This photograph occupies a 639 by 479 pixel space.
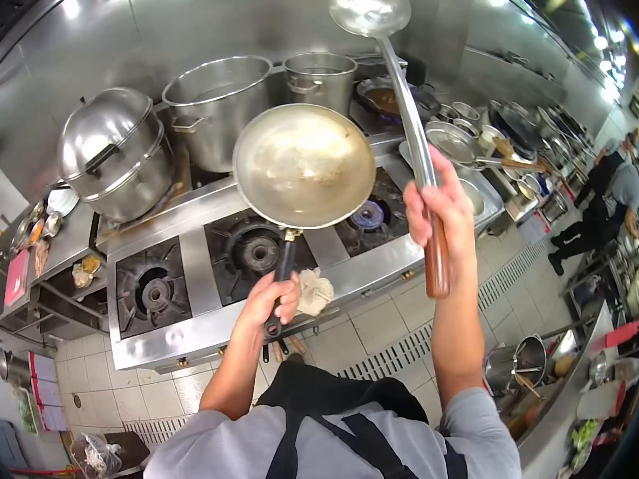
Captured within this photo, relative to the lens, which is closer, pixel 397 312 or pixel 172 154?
pixel 172 154

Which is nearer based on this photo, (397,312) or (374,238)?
(374,238)

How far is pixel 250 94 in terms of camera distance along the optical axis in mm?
625

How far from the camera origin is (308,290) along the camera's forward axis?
66.0 centimetres

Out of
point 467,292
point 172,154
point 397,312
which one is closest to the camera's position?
point 467,292

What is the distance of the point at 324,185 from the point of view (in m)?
0.521

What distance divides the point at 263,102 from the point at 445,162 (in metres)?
0.624

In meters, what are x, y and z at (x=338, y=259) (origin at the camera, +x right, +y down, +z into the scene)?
(0.067, 0.070, 0.864)

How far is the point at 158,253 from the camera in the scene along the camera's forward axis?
28.85 inches

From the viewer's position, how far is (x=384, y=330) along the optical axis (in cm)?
139.5

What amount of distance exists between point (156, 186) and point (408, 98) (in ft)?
2.619

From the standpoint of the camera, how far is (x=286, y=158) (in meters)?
0.544

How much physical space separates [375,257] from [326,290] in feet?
0.687

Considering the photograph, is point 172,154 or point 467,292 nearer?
point 467,292

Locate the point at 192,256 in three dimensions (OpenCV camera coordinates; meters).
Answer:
(-0.414, 0.057, 0.729)

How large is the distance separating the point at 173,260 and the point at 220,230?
7.52 inches

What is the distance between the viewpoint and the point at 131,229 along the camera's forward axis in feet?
2.417

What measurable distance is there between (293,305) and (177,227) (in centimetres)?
63.7

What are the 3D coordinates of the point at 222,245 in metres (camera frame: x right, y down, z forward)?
(-0.312, 0.021, 0.753)

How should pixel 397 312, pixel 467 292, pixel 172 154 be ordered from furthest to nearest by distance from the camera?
pixel 397 312 → pixel 172 154 → pixel 467 292

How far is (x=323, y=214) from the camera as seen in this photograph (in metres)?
0.469

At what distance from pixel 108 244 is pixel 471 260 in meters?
1.122

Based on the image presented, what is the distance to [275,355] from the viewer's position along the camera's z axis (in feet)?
3.856
